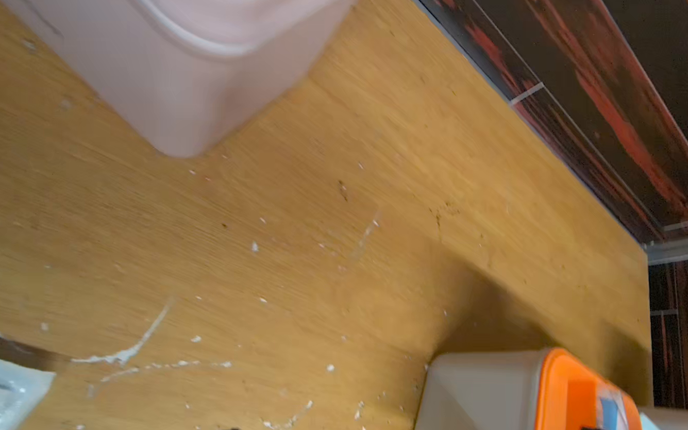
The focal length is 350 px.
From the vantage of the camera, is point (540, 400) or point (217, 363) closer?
point (540, 400)

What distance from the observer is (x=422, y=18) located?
17.63 inches

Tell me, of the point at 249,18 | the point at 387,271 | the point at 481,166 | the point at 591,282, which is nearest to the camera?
the point at 249,18

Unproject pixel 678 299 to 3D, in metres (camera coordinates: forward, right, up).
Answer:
(0.602, 0.694, -0.160)

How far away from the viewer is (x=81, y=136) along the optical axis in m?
0.247

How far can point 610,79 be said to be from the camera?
1.459ft

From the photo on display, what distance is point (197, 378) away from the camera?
23.6 cm

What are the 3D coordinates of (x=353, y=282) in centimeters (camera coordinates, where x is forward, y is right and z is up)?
(30.8, 1.1, -5.7)

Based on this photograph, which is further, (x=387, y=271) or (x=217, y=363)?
(x=387, y=271)

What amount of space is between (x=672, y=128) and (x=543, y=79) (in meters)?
0.211

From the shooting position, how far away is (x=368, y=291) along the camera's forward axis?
312 mm

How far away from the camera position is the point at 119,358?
0.223m

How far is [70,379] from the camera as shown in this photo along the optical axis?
21.2cm

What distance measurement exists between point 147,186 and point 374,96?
22.7 cm

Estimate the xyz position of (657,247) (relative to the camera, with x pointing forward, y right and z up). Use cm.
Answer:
(65.6, 69.1, -6.2)

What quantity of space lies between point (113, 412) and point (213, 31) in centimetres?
20.1

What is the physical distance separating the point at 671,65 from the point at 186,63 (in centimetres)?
55.2

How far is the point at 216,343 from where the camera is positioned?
0.247 m

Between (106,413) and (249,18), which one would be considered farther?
(106,413)

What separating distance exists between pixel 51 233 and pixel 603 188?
2.475 ft

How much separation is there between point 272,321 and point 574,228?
1.683ft

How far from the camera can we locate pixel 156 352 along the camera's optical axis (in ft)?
0.758

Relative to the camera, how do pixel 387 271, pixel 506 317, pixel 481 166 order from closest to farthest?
pixel 387 271
pixel 506 317
pixel 481 166
